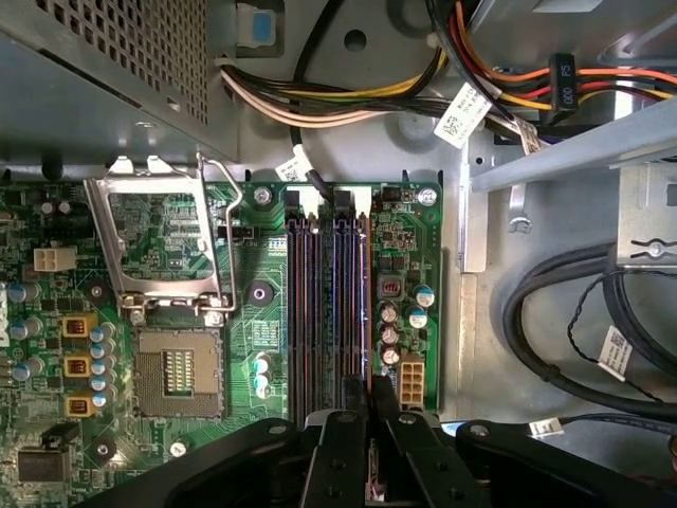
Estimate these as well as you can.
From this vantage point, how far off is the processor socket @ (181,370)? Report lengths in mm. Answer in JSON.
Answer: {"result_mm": 191}
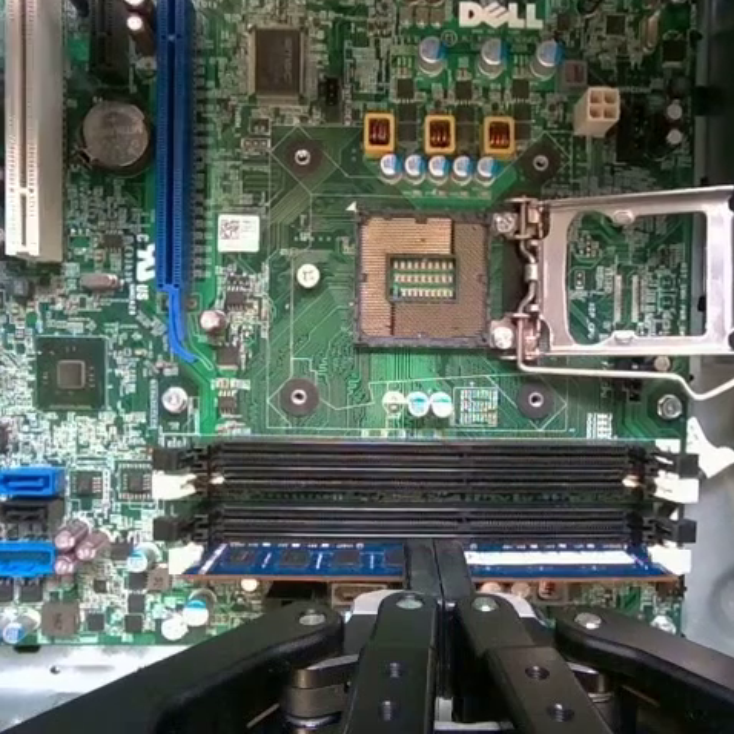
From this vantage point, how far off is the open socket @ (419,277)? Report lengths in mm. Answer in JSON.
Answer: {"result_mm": 191}
